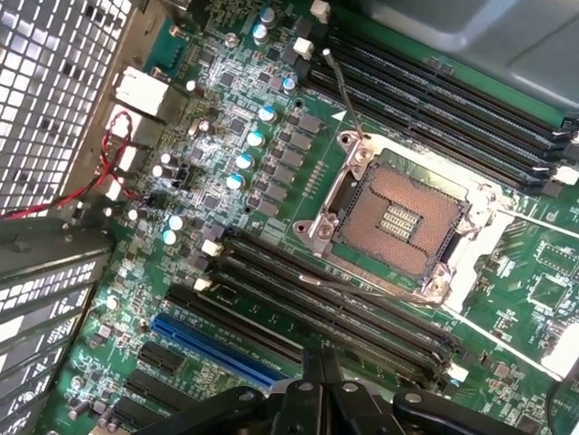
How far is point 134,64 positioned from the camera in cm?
18.4

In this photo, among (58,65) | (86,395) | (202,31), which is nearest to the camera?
(58,65)

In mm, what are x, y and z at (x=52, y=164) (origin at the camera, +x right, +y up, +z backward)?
(-111, 25, -166)

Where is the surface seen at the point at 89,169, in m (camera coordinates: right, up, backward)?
(-0.107, 0.026, -0.190)

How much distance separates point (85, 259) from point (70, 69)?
9.7 centimetres

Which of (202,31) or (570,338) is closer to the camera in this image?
(570,338)

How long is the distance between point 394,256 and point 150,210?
0.145 meters

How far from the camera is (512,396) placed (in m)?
0.202

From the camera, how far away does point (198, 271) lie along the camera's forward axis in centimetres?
21.3

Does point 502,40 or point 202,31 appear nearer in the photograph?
point 502,40

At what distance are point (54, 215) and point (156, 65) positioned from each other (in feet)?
0.321

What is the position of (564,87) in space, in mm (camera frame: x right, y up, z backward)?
(134, 63, -174)

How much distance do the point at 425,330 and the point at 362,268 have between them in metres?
0.049

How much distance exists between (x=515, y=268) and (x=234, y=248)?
15.9cm

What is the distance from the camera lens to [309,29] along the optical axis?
0.635ft

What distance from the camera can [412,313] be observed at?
0.670ft

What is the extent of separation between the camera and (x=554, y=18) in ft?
0.449

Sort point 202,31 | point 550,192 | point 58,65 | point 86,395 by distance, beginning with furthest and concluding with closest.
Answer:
point 86,395 > point 202,31 > point 550,192 > point 58,65

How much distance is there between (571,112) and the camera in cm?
18.4

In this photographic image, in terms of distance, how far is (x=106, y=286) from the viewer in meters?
0.219

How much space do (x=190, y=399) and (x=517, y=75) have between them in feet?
0.849

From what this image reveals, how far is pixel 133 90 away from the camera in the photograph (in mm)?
178

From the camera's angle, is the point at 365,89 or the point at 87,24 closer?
the point at 87,24
